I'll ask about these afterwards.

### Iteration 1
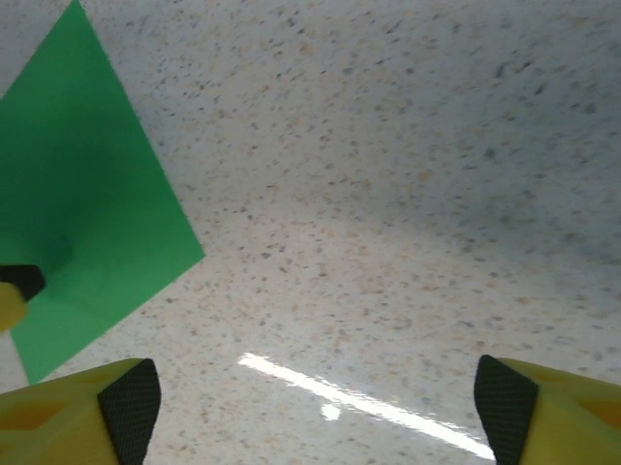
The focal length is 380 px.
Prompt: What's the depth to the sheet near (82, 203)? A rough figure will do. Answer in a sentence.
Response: I'd estimate 25 cm.

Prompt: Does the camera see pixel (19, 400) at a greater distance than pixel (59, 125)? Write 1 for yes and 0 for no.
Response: 0

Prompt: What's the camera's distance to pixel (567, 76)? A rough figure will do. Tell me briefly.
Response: Looks like 14 cm.


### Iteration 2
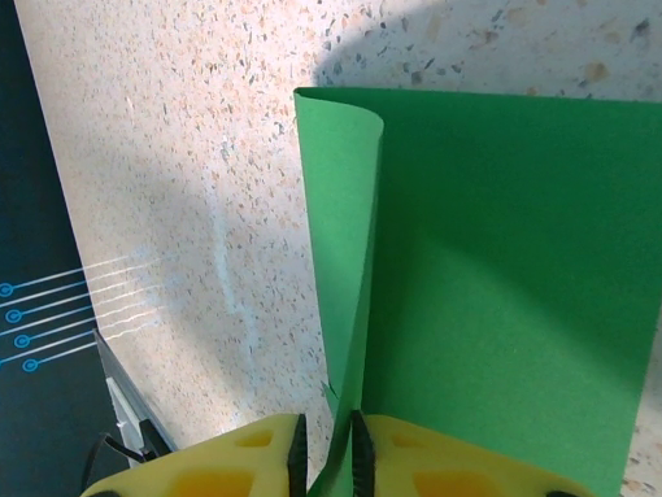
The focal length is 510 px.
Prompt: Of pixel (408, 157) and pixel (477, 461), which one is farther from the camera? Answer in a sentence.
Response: Pixel (408, 157), it's more distant.

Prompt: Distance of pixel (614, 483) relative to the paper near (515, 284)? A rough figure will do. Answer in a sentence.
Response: The distance is about 4 cm.

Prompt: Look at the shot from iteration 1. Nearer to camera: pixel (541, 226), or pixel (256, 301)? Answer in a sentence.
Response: The closer one is pixel (541, 226).


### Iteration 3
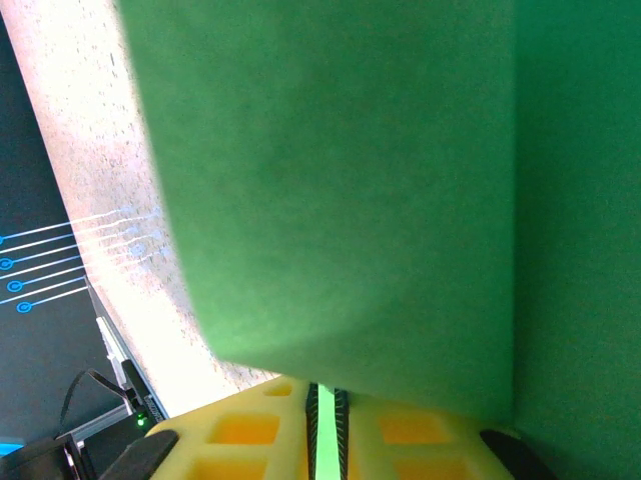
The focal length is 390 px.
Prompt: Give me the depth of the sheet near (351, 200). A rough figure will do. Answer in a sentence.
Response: The depth is 6 cm.

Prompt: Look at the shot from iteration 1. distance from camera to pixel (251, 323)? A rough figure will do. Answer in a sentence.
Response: I'd estimate 20 cm.

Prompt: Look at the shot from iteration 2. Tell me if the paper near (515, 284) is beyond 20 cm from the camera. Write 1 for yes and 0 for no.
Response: 0

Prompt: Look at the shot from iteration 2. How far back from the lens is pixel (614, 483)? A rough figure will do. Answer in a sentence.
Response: Pixel (614, 483) sits about 10 cm away.

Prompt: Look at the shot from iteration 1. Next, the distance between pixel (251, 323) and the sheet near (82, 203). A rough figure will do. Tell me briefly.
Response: ~15 cm

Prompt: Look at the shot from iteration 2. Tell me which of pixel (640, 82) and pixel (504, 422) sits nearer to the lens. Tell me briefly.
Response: Looks like pixel (640, 82).

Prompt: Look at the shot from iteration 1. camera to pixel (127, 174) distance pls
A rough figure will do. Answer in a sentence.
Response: Pixel (127, 174) sits about 23 cm away.

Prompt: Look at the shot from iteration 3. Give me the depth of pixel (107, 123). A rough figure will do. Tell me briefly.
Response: 21 cm from the camera.

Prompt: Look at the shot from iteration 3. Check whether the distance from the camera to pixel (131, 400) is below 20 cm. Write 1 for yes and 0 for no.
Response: 0

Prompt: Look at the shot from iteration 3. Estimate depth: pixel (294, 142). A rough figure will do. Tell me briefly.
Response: Close to 6 cm.

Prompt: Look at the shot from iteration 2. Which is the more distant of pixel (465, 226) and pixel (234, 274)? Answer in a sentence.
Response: Pixel (234, 274) is farther.

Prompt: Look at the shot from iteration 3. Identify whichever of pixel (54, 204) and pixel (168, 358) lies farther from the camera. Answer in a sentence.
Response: Pixel (54, 204) is the more distant one.

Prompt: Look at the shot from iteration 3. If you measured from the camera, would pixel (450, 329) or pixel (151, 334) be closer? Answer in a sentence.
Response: That's pixel (450, 329).

